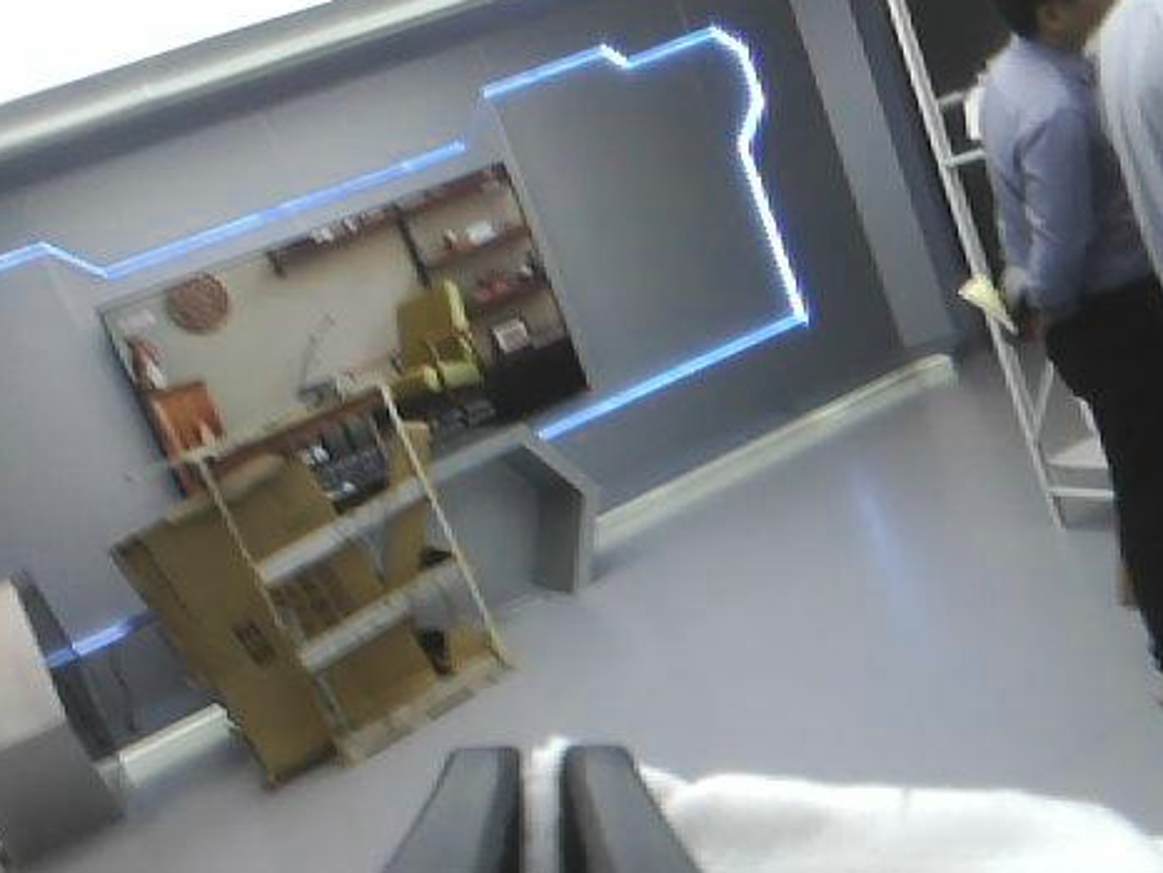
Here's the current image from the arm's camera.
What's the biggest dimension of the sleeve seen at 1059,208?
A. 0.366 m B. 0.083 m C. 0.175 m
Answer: A
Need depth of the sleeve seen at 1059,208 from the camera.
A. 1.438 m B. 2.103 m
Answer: B
